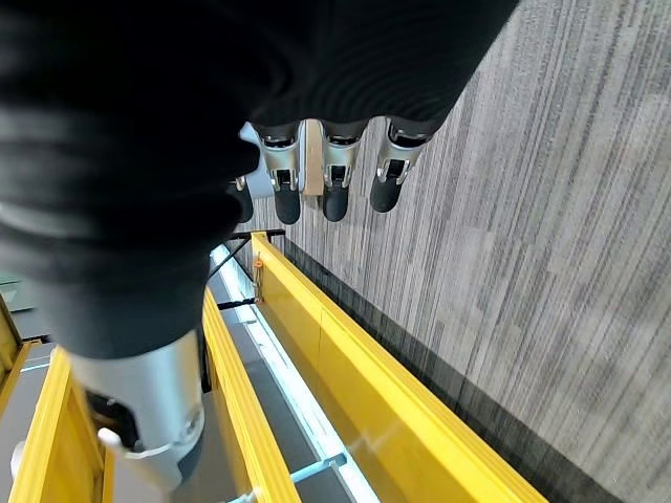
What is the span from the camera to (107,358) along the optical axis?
0.057 metres

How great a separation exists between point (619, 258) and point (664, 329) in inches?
4.38

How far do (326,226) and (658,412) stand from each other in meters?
0.910

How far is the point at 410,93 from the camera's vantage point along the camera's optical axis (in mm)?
74

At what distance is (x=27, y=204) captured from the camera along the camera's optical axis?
4.5 cm

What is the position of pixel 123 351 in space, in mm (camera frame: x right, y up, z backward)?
(-34, -14, -57)

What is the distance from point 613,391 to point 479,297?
0.836 ft

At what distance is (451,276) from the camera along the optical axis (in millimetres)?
745

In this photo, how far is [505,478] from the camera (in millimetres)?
512

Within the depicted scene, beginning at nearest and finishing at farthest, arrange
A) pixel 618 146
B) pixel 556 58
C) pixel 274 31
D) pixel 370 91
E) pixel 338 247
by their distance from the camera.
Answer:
pixel 274 31 < pixel 370 91 < pixel 618 146 < pixel 556 58 < pixel 338 247

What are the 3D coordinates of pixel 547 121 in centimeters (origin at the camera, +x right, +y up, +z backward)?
(36.8, 23.7, -53.5)

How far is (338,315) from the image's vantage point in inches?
35.11

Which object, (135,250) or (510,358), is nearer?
(135,250)

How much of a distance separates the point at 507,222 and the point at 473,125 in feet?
0.658

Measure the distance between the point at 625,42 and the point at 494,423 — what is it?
0.690 metres

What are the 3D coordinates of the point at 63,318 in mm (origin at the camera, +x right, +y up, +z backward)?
(-41, -8, -53)

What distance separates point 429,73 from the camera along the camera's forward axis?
0.069 m

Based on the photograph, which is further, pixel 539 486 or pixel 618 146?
pixel 539 486

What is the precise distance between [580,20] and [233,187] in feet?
2.044

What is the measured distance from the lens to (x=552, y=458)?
60.8 centimetres

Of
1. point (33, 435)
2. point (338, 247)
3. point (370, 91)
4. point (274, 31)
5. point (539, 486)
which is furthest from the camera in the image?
point (338, 247)

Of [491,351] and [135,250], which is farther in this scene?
[491,351]

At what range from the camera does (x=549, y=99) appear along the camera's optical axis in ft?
1.728
